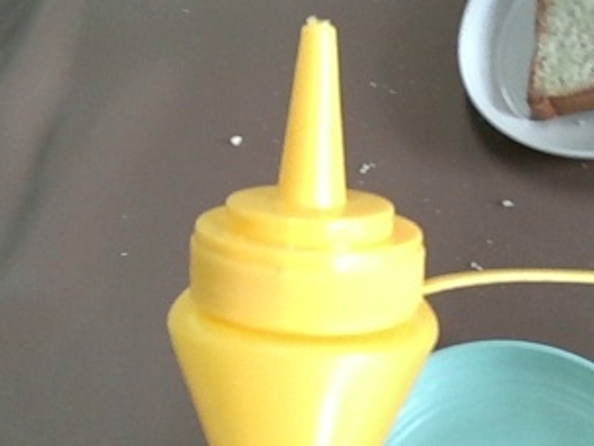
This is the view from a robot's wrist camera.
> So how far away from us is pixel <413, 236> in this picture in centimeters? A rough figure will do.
roughly 12 cm
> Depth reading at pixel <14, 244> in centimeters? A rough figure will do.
roughly 68 cm
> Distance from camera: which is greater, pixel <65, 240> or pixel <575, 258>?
pixel <65, 240>
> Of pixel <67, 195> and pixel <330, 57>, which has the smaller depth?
pixel <330, 57>
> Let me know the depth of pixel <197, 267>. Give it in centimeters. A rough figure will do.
roughly 12 cm
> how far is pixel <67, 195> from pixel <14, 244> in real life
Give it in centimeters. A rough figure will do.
roughly 7 cm
